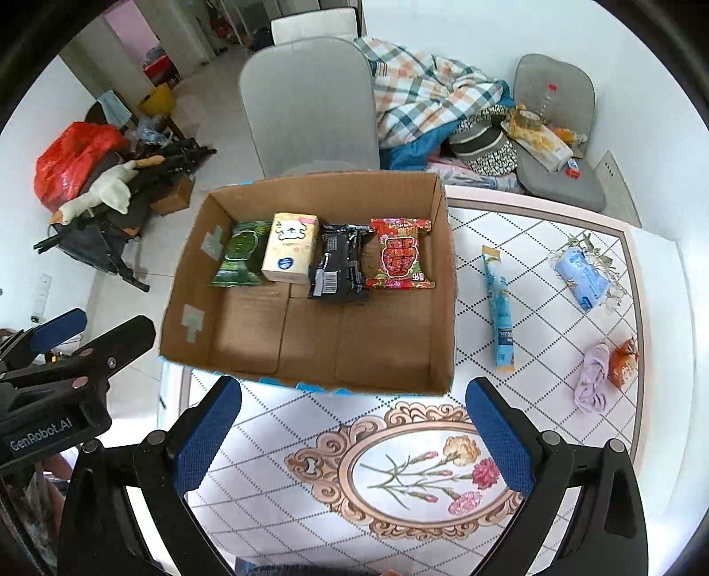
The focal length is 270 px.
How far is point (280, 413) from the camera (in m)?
0.34
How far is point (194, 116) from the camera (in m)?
1.89
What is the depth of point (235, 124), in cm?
166.9
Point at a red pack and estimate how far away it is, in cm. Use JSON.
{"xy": [401, 252], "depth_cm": 34.3}
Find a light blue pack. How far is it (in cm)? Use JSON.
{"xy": [580, 274], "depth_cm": 29.8}
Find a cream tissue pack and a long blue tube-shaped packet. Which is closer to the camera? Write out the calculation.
Cream tissue pack: pixel (290, 252), depth ≈ 35.1 cm
Long blue tube-shaped packet: pixel (500, 310), depth ≈ 31.7 cm
Comparison: 31.7 < 35.1
Answer: long blue tube-shaped packet
